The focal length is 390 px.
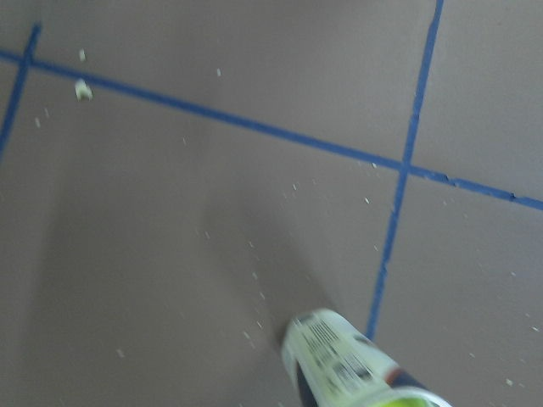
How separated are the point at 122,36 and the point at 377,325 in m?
0.406

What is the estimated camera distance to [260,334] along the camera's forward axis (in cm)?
40.4

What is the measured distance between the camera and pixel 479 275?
0.429 m

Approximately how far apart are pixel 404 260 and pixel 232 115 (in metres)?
0.239

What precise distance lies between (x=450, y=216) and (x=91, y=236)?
381 millimetres

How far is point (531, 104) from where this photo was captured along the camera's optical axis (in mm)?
451

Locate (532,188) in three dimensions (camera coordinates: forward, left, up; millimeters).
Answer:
(436, -290, 18)

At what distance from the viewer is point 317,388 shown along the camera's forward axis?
0.904 feet

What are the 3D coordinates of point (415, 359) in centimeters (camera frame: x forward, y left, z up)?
(41.1, -15.0, -16.2)

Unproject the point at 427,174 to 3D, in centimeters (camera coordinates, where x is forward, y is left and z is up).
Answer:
(42.9, -17.0, 3.4)

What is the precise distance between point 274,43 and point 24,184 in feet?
0.983

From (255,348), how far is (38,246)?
241mm

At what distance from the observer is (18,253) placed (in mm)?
390

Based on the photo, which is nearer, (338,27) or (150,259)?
(150,259)

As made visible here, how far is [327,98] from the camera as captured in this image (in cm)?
43.0

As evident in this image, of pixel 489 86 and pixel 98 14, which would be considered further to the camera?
pixel 489 86

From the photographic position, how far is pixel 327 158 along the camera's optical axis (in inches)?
16.59

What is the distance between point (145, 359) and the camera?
0.392 meters

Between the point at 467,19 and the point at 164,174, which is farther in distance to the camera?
the point at 467,19

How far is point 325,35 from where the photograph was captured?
437 mm

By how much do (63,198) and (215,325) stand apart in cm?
20.1
